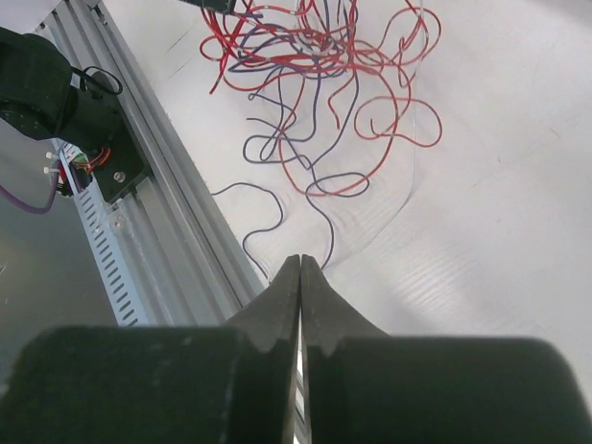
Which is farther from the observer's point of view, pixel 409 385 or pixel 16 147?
pixel 16 147

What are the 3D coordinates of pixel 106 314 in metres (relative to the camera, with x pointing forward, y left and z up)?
(0.420, 0.213, -0.103)

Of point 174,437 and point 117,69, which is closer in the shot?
point 174,437

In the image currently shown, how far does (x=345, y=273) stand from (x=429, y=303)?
0.072 m

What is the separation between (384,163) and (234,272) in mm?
175

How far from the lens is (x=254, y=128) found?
1.300ft

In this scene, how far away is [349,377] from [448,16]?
0.395 metres

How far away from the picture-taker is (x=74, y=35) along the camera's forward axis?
0.587 meters

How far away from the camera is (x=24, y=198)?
0.527 meters

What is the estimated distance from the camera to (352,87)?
1.188 feet

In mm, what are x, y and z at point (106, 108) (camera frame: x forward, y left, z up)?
(461, 233, 140)

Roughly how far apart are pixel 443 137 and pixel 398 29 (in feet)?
0.410

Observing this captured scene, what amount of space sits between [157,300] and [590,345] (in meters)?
0.372

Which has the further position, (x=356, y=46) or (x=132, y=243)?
(x=132, y=243)

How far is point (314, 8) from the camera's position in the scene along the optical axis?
40.5 centimetres

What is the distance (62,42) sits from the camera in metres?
0.595

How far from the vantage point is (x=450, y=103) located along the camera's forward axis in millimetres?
320

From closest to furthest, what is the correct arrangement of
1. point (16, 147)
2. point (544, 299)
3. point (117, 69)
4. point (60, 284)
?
point (544, 299) < point (60, 284) < point (117, 69) < point (16, 147)

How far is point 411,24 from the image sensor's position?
0.354 meters

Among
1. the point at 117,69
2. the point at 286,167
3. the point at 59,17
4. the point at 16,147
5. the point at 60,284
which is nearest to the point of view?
the point at 286,167

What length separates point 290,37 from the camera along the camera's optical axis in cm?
40.5

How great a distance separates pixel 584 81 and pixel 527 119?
0.049 m

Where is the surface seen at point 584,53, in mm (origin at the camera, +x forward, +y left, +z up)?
(289, -228, 133)
